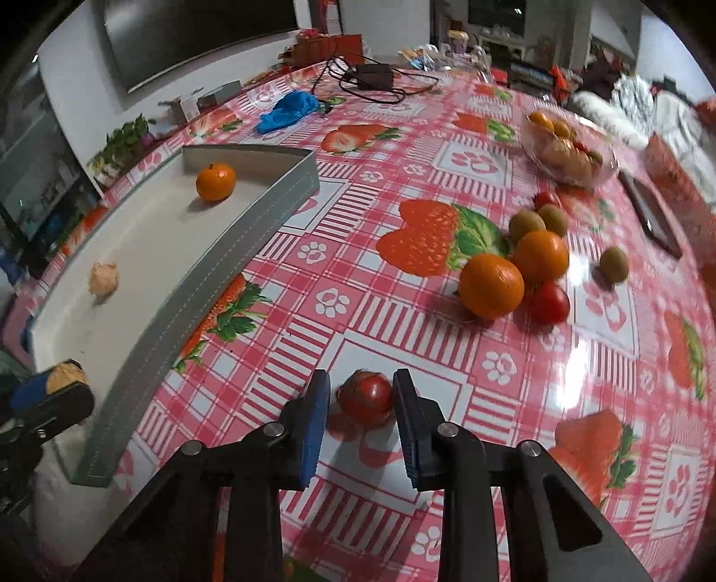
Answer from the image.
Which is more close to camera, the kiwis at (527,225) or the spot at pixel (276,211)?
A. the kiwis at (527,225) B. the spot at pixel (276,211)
A. the kiwis at (527,225)
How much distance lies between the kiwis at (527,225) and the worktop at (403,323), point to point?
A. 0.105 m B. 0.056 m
A. 0.105 m
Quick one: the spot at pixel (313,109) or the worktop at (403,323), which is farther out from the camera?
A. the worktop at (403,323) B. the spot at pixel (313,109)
B. the spot at pixel (313,109)
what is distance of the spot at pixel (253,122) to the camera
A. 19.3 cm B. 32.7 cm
B. 32.7 cm
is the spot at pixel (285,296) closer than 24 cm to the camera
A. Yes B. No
A. Yes
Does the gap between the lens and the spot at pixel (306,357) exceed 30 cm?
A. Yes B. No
B. No
